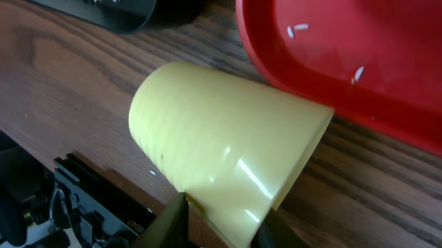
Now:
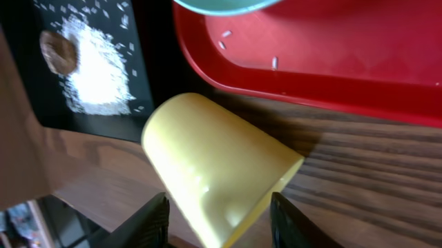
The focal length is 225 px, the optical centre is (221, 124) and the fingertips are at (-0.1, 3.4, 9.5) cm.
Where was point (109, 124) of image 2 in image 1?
[66, 6]
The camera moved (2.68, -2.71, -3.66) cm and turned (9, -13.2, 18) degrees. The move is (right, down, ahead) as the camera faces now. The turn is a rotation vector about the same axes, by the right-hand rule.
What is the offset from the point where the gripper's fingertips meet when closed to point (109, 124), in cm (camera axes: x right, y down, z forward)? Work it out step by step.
Same point in image 1: (66, 6)
Lens distortion: small
Corrected for the turn = (66, 6) rotated by (-9, 13.2, -18) degrees = (120, 95)
Parallax in y = 95 − 124 = -29 px
Pixels from centre = 95 − 124 = -29 px
Depth = (focal length × move down − pixels from centre × move ahead) / parallax = (225 × (-2.71) − (-29) × (-3.66)) / (-29) = (-609.75 − 106.14) / (-29) = -715.89 / (-29) = 24.7 cm
Right of the camera = (x − centre x) × depth / focal length = (109 − 221) × 24.7 / 225 = -12.3 cm
Down from the camera = (y − centre y) × depth / focal length = (124 − 124) × 24.7 / 225 = 0.0 cm
Offset = (right, down, depth) − fingertips = (-12.3, 0.0, 24.7) − (-0.1, 3.4, 9.5) = (-12.2, -3.4, 15.2) cm
Would the fingertips close on that exact spot? no
